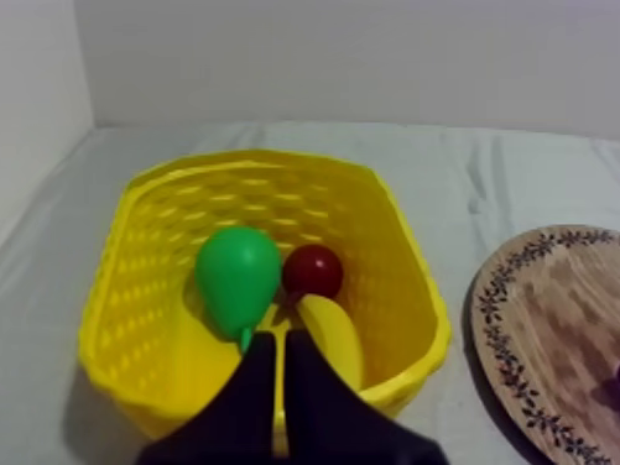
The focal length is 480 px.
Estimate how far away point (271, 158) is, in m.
0.38
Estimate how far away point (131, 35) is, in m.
0.68
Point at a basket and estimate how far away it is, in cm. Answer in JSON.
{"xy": [162, 247], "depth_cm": 37.6}
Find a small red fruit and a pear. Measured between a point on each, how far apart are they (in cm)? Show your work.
Small red fruit: at (313, 267), depth ≈ 36.4 cm
Pear: at (238, 278), depth ≈ 33.9 cm
Gap in the image plane ≈ 5.6 cm
Depth gap = 36.4 - 33.9 = 2.5 cm
Straight-line distance = √(gap in the image plane² + depth gap²) = √(5.6² + 2.5²) = 6.1 cm
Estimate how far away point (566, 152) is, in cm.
57.2
